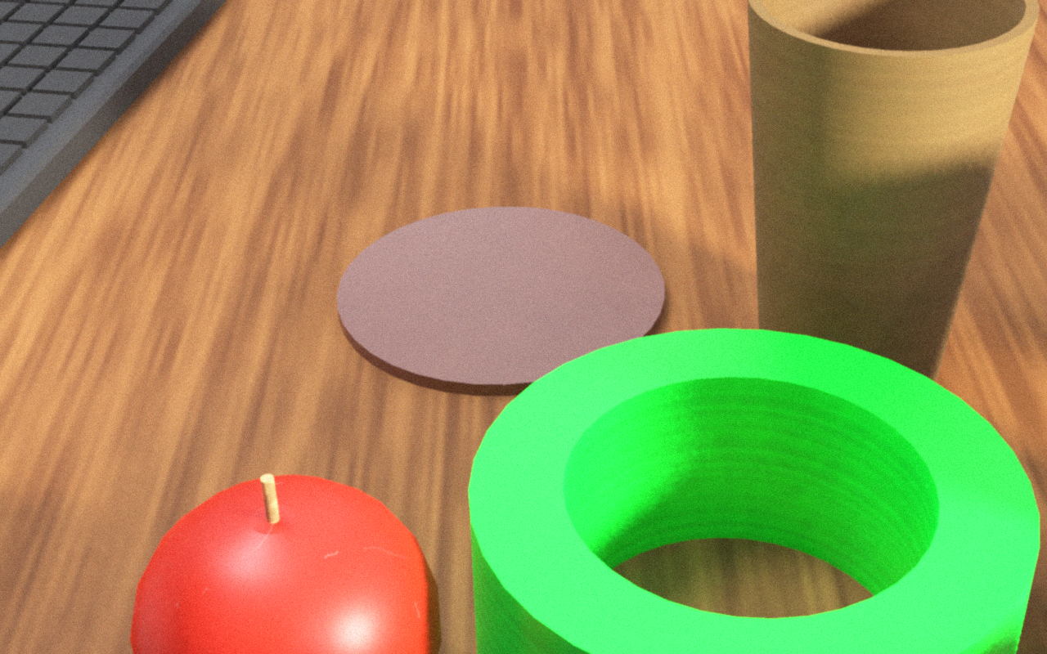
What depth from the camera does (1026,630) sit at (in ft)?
1.15

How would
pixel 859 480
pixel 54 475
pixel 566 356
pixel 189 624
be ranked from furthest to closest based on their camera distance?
pixel 566 356 → pixel 54 475 → pixel 859 480 → pixel 189 624

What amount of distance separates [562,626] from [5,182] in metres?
0.30

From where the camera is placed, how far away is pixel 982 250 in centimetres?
48.5

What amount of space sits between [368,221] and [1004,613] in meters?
0.27

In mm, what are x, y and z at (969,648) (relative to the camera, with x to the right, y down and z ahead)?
(80, 58, 282)

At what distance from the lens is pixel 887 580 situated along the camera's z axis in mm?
353

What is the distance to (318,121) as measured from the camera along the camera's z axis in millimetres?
568

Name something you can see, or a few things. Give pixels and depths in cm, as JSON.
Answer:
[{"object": "coaster", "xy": [496, 297], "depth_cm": 46.1}, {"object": "cup", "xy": [877, 162], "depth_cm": 36.1}]

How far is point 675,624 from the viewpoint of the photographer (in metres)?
0.29

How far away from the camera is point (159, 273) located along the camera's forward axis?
48.4cm

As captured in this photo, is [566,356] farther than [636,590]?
Yes

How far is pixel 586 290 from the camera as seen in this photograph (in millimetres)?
463

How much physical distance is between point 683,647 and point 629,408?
76 mm

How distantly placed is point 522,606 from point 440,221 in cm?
22.5

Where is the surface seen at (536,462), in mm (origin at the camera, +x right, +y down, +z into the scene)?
(3, 28, 328)

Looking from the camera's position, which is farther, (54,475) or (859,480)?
(54,475)

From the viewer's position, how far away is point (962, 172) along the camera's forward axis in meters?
0.37
